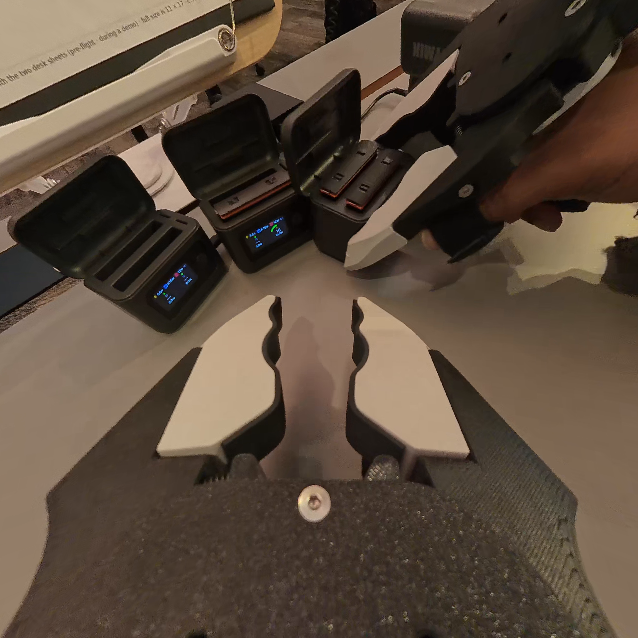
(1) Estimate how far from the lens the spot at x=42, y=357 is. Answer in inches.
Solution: approx. 8.2 inches
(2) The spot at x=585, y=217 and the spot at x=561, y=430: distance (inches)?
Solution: approx. 6.6 inches
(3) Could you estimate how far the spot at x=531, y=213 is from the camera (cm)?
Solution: approx. 15.0 centimeters
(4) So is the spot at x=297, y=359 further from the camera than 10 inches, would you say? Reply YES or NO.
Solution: NO
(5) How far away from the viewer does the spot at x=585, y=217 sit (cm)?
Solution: approx. 20.3 centimeters
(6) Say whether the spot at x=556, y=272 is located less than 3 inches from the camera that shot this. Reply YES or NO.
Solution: NO
